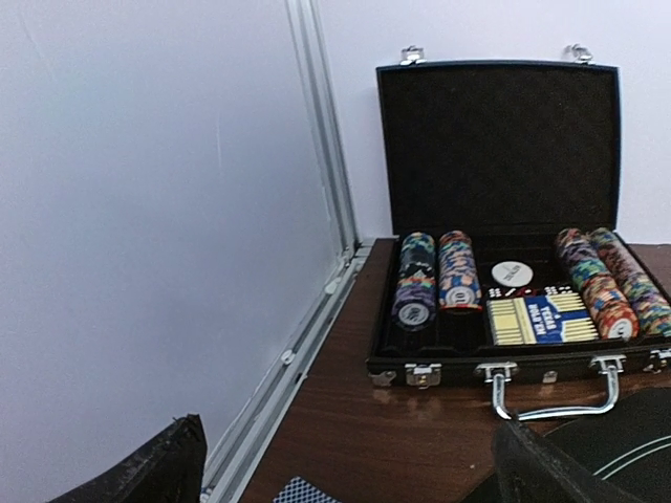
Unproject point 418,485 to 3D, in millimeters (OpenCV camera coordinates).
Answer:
(48, 146, 196)

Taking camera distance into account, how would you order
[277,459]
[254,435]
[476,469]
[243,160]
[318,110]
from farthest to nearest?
1. [318,110]
2. [243,160]
3. [254,435]
4. [277,459]
5. [476,469]

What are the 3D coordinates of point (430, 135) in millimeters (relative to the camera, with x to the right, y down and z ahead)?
(97, -145, 380)

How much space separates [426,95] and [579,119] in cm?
18.7

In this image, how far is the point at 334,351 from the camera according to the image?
326mm

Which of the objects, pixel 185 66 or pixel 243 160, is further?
pixel 243 160

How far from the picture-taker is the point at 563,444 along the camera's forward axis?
0.613ft

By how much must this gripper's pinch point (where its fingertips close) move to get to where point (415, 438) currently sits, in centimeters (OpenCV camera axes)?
(4.9, 7.5, 13.5)

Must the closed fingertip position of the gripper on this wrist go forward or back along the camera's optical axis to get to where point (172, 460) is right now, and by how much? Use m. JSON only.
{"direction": "back", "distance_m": 0.019}

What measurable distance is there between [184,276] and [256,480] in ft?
0.547

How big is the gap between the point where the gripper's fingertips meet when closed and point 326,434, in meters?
0.172

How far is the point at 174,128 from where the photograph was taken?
0.239 m

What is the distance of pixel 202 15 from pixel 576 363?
0.422m

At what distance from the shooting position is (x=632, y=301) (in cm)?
25.0

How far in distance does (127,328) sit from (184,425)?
0.164 m

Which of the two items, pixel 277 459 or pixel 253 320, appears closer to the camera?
pixel 277 459

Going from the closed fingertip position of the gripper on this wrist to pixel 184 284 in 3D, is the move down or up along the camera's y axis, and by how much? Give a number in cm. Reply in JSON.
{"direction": "up", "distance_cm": 3.4}

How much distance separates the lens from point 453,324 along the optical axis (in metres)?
0.295

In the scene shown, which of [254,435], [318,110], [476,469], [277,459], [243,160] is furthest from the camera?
[318,110]

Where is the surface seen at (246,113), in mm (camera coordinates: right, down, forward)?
(-99, -148, 322)

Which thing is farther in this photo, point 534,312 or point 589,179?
point 589,179

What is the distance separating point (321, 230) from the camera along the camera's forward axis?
493 mm

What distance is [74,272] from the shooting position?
16.9cm

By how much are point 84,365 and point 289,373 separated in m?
0.202

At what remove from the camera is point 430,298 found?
12.22 inches

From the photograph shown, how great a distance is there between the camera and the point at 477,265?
0.384 metres

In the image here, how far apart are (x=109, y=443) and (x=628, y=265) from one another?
0.475m
